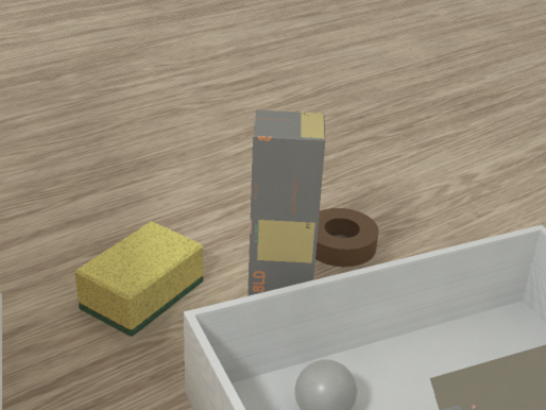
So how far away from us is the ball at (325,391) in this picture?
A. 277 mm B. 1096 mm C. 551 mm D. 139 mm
C. 551 mm
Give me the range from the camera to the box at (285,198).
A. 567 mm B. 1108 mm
A. 567 mm
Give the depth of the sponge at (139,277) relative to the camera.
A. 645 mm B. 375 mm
A. 645 mm
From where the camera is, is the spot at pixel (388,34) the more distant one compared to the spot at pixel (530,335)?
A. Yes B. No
A. Yes
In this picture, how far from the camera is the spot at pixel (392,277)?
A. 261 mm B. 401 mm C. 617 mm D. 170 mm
C. 617 mm
